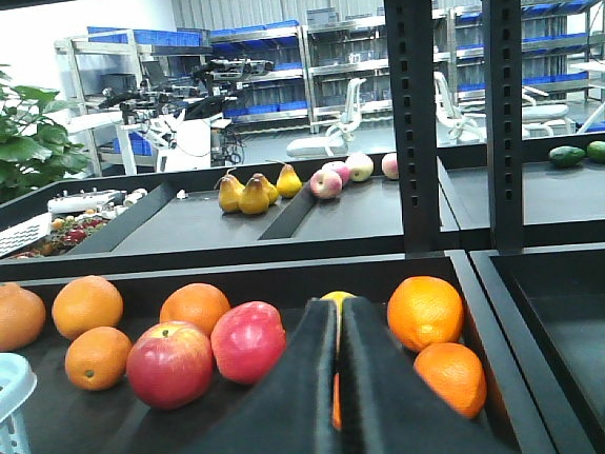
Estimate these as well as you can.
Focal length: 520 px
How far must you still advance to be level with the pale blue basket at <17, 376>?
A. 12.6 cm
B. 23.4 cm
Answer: B.
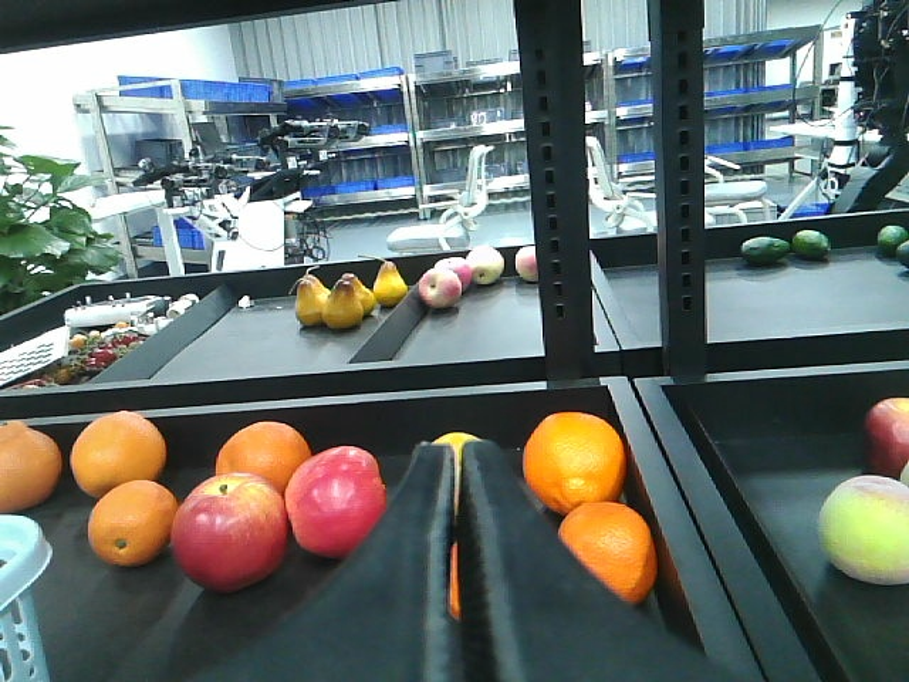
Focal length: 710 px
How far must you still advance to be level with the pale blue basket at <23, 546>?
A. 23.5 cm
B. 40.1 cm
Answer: A.
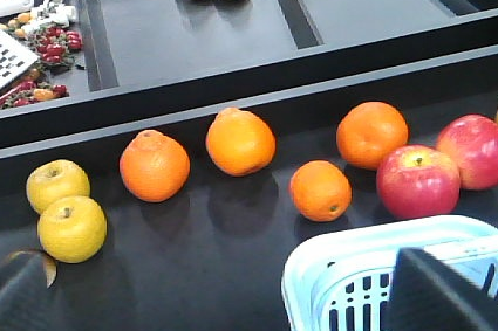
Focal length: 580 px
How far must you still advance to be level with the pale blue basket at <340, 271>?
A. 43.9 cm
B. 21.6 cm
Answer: B.
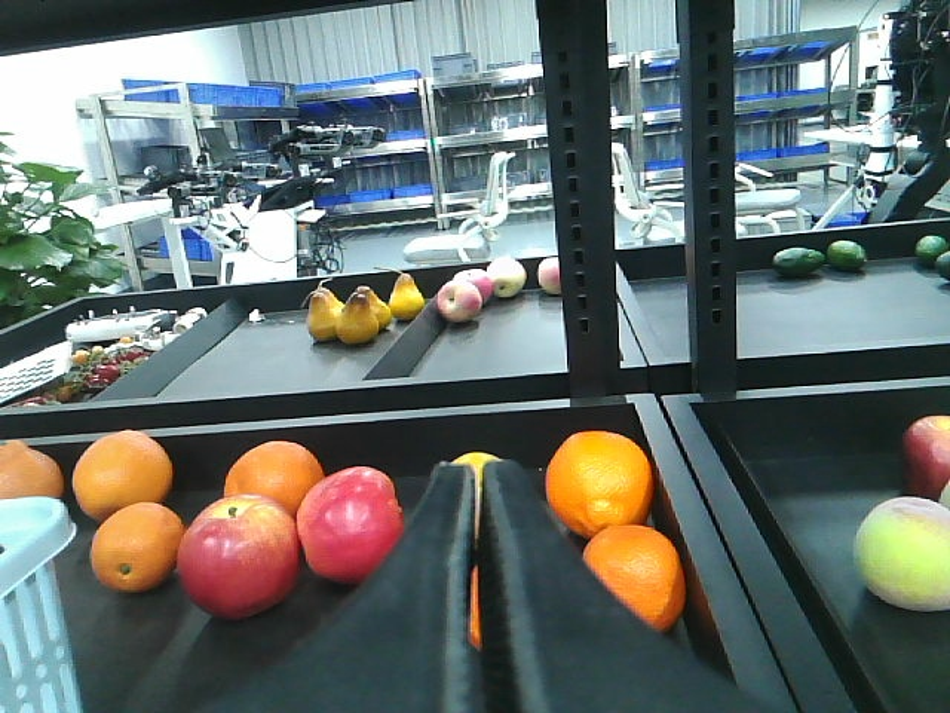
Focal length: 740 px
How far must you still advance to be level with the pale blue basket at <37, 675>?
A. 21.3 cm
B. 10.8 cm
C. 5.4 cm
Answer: A.
